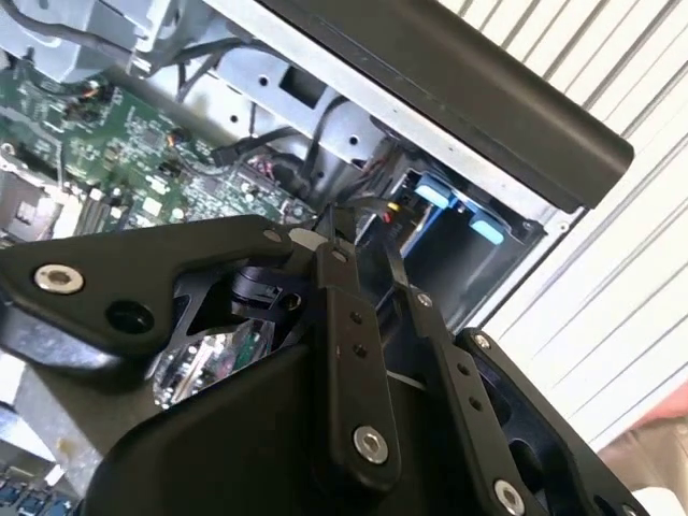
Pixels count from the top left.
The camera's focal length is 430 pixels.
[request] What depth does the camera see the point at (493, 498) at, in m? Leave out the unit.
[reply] 0.06
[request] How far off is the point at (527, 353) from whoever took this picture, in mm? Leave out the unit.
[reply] 401
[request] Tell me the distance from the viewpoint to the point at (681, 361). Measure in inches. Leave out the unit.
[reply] 15
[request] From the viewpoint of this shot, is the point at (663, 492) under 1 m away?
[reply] yes
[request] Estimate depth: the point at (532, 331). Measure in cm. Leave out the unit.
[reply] 39
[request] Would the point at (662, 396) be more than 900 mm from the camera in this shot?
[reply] no
